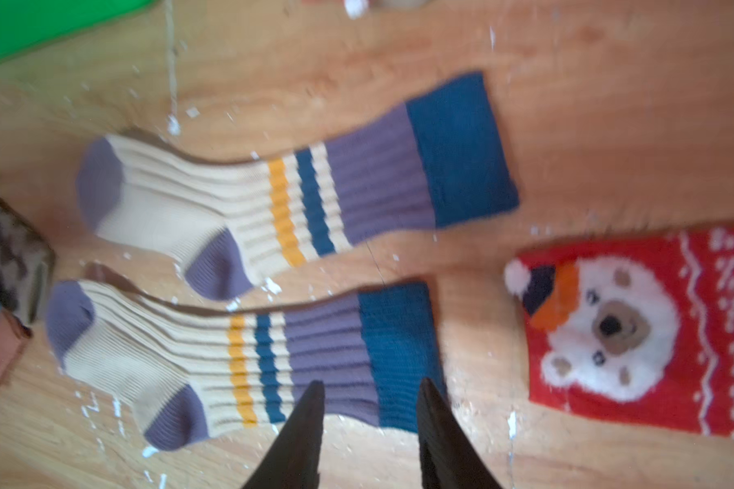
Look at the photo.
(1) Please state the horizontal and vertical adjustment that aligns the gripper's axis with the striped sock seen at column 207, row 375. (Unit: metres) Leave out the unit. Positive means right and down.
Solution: -0.125, 0.090
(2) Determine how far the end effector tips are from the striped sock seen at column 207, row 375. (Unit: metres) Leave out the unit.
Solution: 0.173
